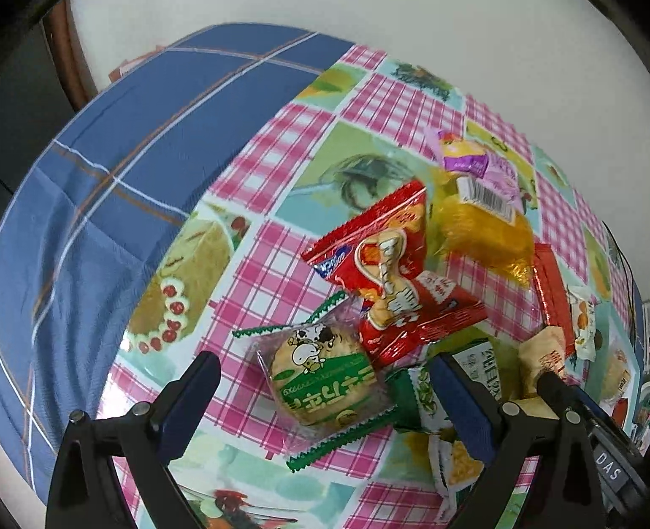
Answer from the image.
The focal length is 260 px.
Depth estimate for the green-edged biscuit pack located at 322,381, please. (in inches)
Roughly 4.4 inches.
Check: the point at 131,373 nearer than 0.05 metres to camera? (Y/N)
N
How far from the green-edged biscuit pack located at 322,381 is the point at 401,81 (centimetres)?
It's about 32.3 centimetres.
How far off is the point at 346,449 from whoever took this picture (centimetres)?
11.7 centimetres or so.
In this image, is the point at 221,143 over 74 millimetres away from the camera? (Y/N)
Y
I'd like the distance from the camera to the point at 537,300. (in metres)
0.179 metres or so.
